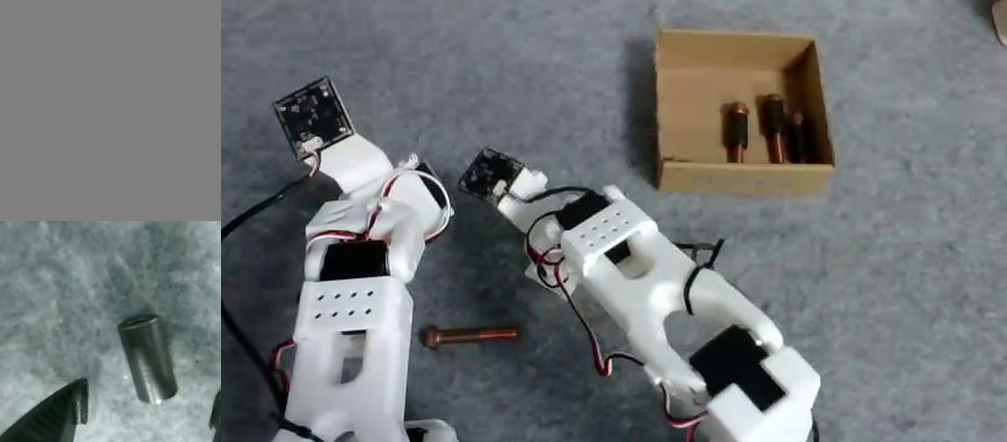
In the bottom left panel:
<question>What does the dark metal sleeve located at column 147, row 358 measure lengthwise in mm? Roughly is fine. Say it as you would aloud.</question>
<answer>Thirty-seven millimetres</answer>
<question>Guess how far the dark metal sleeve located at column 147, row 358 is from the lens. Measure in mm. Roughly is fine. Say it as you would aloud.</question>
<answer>One hundred twelve millimetres</answer>
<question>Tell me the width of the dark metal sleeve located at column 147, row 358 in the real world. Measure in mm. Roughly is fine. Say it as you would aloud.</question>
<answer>Eighteen millimetres</answer>
